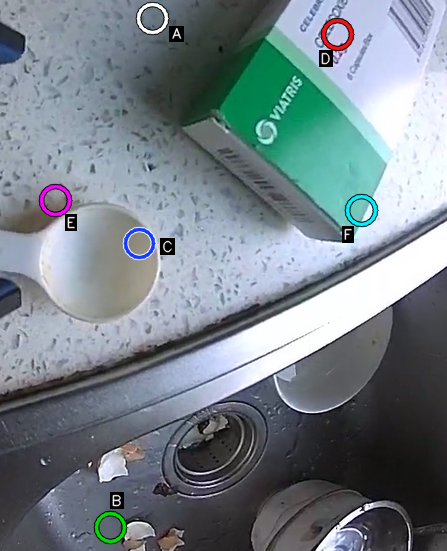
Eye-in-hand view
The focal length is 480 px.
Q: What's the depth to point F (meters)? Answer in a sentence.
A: The camera sees point F at a depth of 0.130 m.
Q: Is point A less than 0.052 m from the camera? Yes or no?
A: No
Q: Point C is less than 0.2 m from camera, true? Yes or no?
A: Yes
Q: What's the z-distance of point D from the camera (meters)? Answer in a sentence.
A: The distance from the camera to point D comes out to 0.116 m.
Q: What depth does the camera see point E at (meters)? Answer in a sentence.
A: Point E lies at roughly 0.114 m from the camera.
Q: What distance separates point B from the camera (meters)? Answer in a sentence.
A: From the look of it, point B is 0.384 m from the camera.
